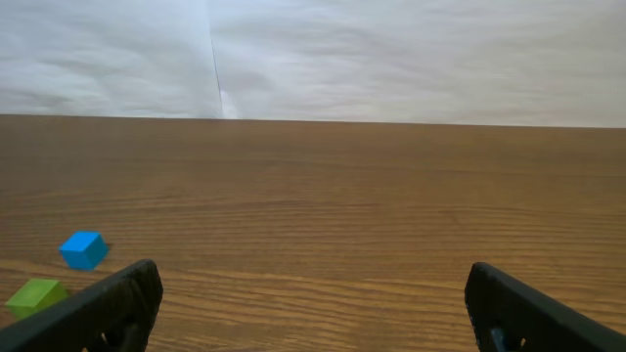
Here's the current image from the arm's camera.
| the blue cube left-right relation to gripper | Left |
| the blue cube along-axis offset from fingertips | 16.5 centimeters |
